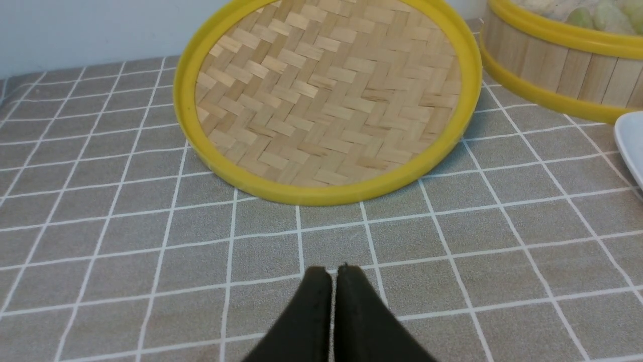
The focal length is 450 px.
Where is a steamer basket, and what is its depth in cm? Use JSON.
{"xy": [327, 86], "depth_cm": 41.7}
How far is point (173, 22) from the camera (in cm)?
52.7
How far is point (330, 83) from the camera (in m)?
0.418
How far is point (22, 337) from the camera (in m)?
0.266
